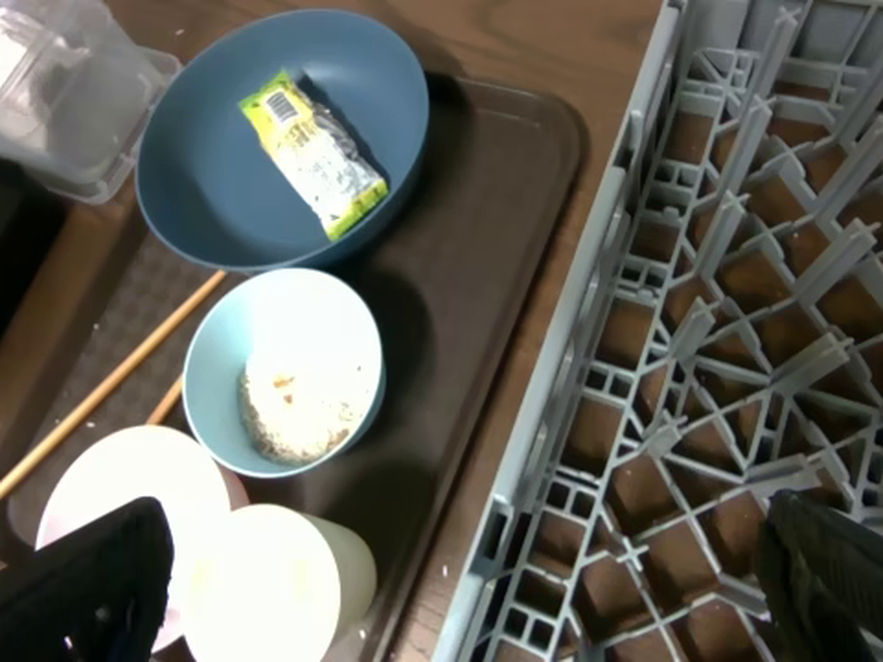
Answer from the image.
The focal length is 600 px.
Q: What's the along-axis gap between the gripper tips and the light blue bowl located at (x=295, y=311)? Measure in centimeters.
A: around 26 cm
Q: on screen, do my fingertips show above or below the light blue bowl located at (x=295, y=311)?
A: below
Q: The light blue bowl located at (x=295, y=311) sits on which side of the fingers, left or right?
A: left
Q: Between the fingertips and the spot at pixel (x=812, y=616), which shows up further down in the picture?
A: the spot at pixel (x=812, y=616)
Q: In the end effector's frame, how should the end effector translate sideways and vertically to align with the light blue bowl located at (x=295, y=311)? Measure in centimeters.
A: left 10 cm and down 7 cm
